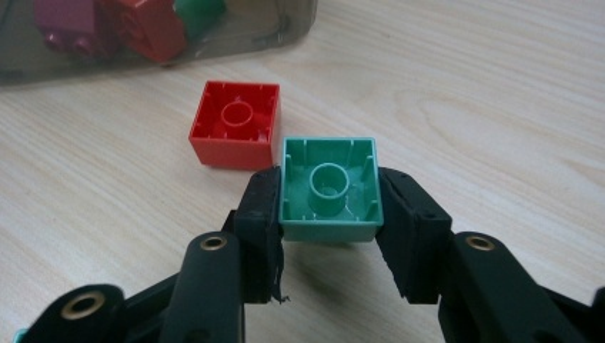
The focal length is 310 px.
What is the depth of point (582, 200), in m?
0.132
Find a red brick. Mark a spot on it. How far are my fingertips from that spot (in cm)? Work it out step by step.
Where the fingertips would meet: at (326, 189), depth ≈ 11.2 cm
Red brick: at (236, 133), depth ≈ 12.5 cm
Forward = object depth - fingertip depth = 12.5 - 11.2 = 1.3 cm
Right of the fingertips ≈ -3.5 cm
Down from the fingertips ≈ -2.2 cm
Total distance = √(forward² + right² + down²) = √(1.3² + (-3.5)² + (-2.2)²) = 4.3 cm
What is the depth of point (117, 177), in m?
0.135
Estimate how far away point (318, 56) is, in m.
0.177
